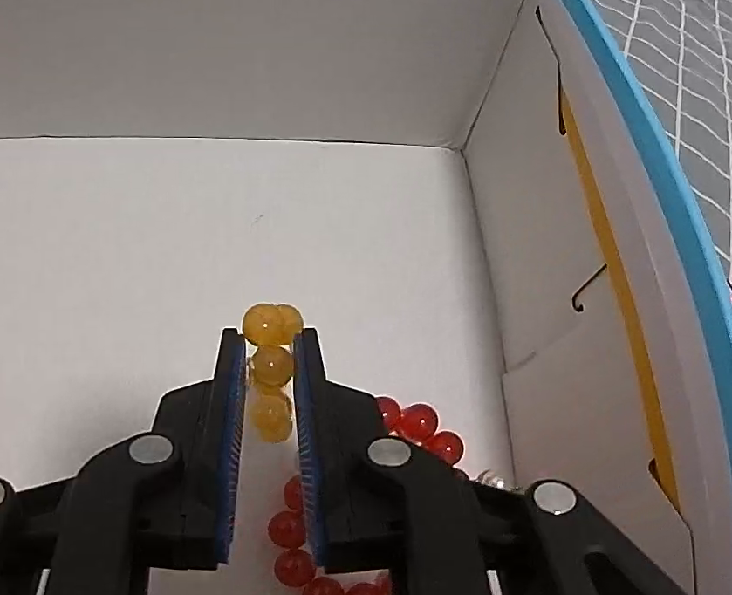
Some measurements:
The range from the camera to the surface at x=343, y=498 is 76 mm.
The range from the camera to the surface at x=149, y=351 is 190 mm.
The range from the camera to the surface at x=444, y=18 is 184 mm.
